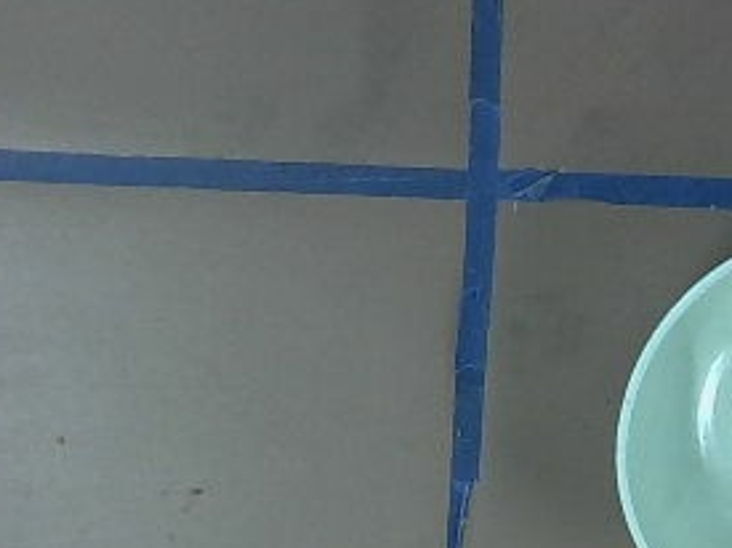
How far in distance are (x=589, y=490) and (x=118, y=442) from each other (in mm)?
165

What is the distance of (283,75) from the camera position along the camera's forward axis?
414 mm

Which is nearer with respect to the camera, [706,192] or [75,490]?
[706,192]

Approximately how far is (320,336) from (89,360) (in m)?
0.080

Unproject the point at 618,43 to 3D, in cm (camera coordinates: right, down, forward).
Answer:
(8.2, -7.4, 40.5)

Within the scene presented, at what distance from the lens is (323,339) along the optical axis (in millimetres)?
423

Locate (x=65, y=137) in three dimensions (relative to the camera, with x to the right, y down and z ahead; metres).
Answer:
(-0.098, -0.044, 0.421)

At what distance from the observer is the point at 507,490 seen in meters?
0.425

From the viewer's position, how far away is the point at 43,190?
0.423 m

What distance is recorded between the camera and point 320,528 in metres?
0.430

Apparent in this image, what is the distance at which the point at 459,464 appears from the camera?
16.71 inches

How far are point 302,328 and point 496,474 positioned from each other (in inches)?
3.31

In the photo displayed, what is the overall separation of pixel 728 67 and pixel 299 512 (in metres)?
0.207

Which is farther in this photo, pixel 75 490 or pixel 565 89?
pixel 75 490

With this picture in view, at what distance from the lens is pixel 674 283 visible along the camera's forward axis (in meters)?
0.413

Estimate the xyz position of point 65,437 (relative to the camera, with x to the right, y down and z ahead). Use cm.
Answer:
(-10.4, 5.7, 43.3)

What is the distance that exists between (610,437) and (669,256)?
0.213 feet

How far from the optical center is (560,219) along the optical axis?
413 mm

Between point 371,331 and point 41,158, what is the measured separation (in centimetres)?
12.2

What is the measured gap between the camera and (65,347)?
1.408 ft
